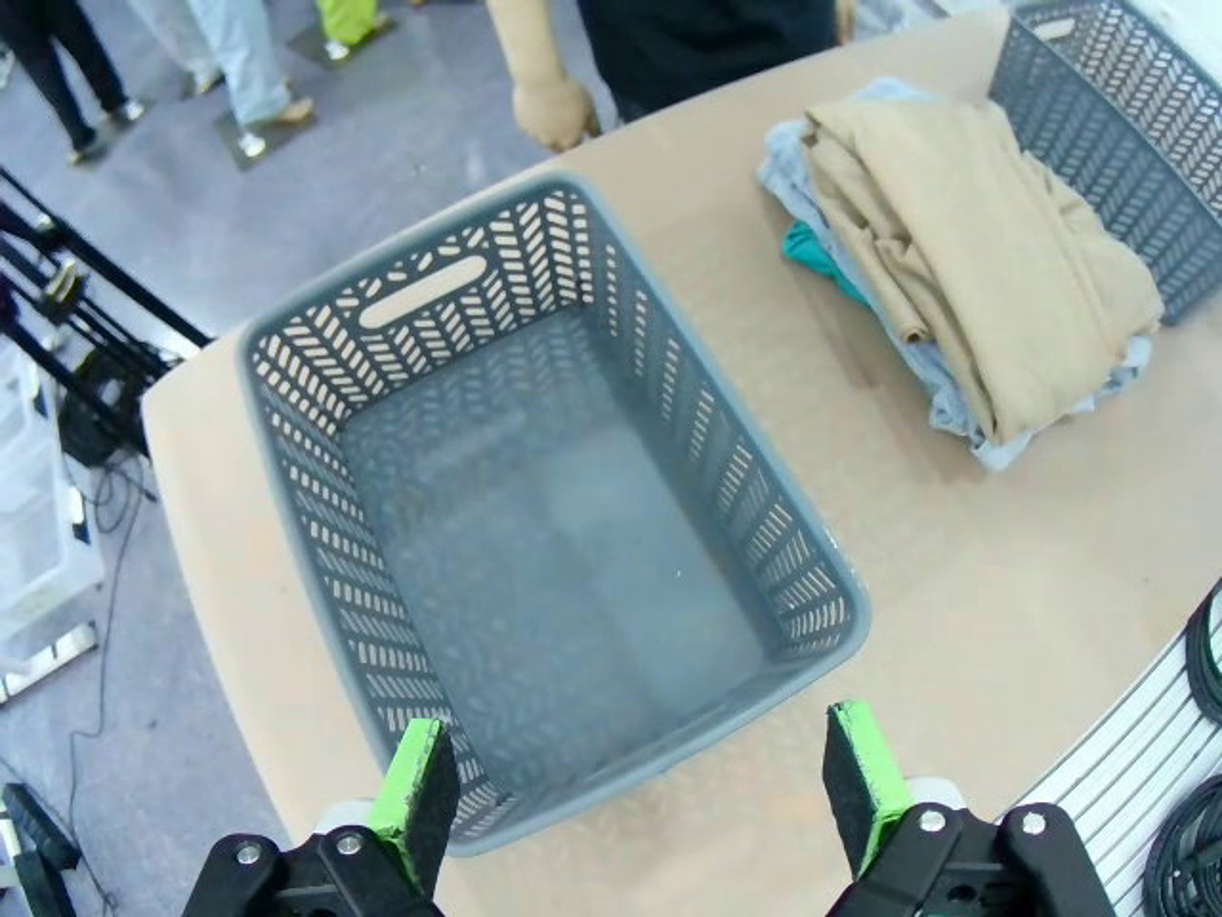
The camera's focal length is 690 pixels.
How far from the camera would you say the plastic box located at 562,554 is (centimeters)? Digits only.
42.6
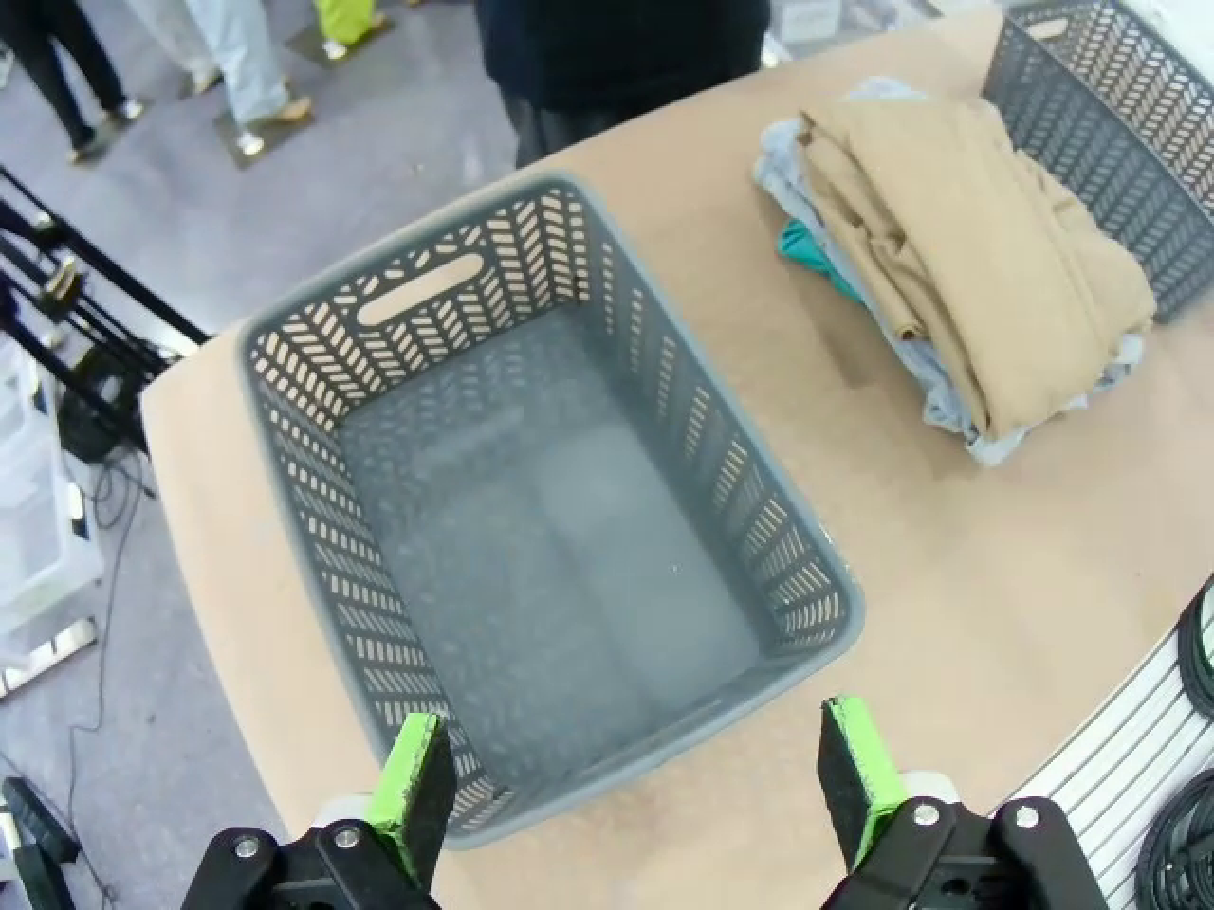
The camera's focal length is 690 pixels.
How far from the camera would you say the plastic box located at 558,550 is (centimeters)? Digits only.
42.6
